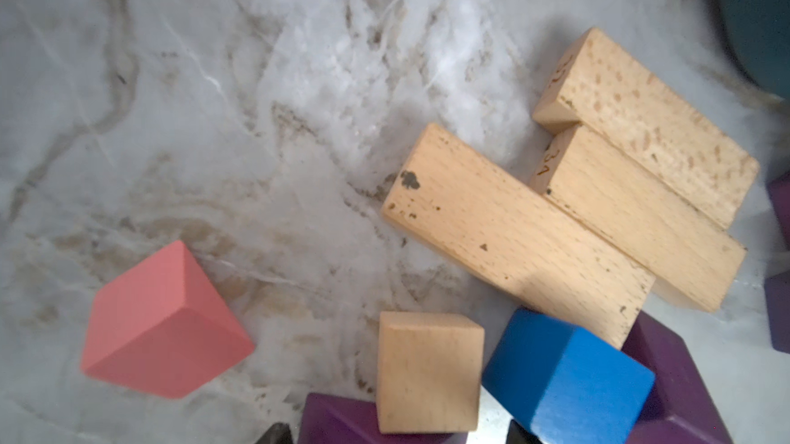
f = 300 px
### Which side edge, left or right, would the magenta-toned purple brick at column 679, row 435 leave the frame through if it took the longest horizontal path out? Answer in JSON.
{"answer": "left"}

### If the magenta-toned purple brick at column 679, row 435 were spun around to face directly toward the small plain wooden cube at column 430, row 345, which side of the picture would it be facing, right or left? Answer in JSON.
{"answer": "left"}

